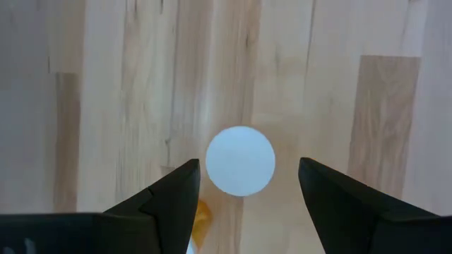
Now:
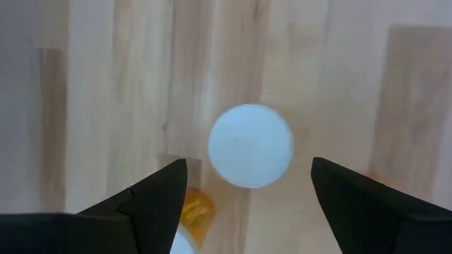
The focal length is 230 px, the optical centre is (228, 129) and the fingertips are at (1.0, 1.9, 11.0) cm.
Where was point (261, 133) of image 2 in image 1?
[250, 151]
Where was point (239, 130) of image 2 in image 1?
[231, 148]
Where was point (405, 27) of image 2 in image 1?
[373, 56]
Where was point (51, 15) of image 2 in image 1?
[68, 44]
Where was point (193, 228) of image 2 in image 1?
[194, 232]
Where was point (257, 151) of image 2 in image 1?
[246, 165]
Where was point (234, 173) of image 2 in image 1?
[227, 183]
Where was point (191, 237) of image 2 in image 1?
[192, 240]
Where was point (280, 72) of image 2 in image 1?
[269, 95]
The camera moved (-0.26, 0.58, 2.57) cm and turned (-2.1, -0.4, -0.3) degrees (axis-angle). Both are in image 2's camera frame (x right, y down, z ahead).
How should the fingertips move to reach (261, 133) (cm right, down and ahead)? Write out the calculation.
Match in image 1: (250, 151)
Lens distortion: small
With the camera's turn undone = (250, 151) rotated by (2.1, 0.4, 0.3) degrees = (251, 143)
Disparity in x = 251 − 261 = -10 px
Pixels from centre = 251 − 228 = 23 px
Depth = (focal length × move right − pixels from centre × move ahead) / disparity = (230 × (-0.26) − 23 × 2.57) / (-10) = (-59.8 − 59.11) / (-10) = -118.91 / (-10) = 11.9 cm
Right of the camera = (x − centre x) × depth / focal length = (261 − 228) × 11.9 / 230 = 1.7 cm
Down from the camera = (y − centre y) × depth / focal length = (133 − 129) × 11.9 / 230 = 0.2 cm
Offset = (right, down, depth) − fingertips = (1.7, 0.2, 11.9) − (1.0, 1.9, 11.0) = (0.7, -1.7, 0.9) cm
Between the fingers? maybe
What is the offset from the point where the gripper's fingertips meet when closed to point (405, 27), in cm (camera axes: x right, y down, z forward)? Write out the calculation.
Match in image 1: (373, 56)
Lens distortion: small
With the camera's turn undone = (373, 56) rotated by (2.1, 0.4, 0.3) degrees = (377, 47)
Disparity in x = 377 − 405 = -28 px
Pixels from centre = 377 − 228 = 149 px
Depth = (focal length × move right − pixels from centre × move ahead) / disparity = (230 × (-0.26) − 149 × 2.57) / (-28) = (-59.8 − 382.93) / (-28) = -442.73 / (-28) = 15.8 cm
Right of the camera ≈ 12.4 cm
Down from the camera ≈ -7.2 cm
Offset = (right, down, depth) − fingertips = (12.4, -7.2, 15.8) − (1.0, 1.9, 11.0) = (11.4, -9.1, 4.8) cm
Between the fingers? no
